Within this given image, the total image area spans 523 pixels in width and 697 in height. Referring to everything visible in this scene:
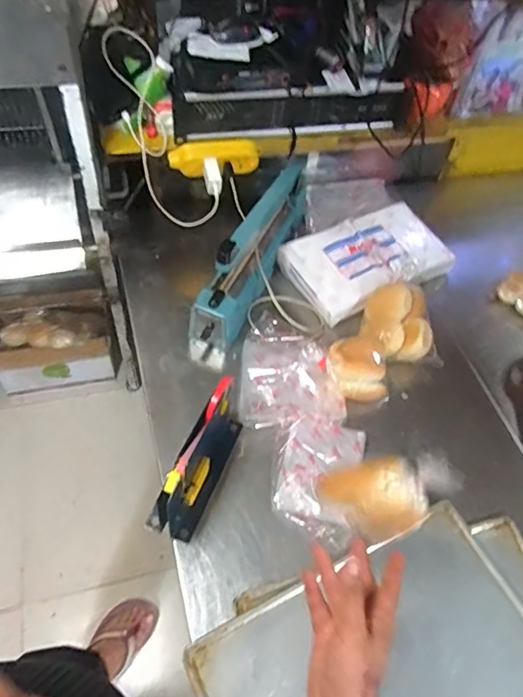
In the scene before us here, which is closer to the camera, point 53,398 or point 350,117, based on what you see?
point 350,117

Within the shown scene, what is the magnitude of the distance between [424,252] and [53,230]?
29.11 inches

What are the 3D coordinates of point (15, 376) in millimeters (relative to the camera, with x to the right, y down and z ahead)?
(-737, 83, 1573)

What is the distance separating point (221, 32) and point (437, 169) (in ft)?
1.991

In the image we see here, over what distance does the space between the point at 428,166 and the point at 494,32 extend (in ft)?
1.138

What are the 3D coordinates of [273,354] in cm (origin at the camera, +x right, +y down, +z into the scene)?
(2.2, 1.1, 92.8)

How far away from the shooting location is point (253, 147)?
0.991 m

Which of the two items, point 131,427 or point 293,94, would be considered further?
point 131,427

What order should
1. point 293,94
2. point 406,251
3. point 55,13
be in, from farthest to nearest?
point 406,251
point 293,94
point 55,13

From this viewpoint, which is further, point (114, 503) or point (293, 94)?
point (114, 503)

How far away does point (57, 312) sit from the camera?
1.528 meters

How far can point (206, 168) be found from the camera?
0.973 metres

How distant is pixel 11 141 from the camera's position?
1044 millimetres

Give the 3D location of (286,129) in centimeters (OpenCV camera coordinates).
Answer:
(4.6, -41.3, 99.1)

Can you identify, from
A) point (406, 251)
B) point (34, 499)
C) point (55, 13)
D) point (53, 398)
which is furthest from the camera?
point (53, 398)

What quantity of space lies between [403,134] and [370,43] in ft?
0.604

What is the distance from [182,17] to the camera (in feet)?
3.025

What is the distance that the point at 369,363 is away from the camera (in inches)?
34.57

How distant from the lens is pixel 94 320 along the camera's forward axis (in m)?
1.573

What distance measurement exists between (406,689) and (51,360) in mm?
1257

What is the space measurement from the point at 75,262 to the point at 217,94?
43.4 centimetres

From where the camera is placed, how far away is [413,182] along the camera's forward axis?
50.81 inches

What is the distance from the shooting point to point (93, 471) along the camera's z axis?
1519 millimetres
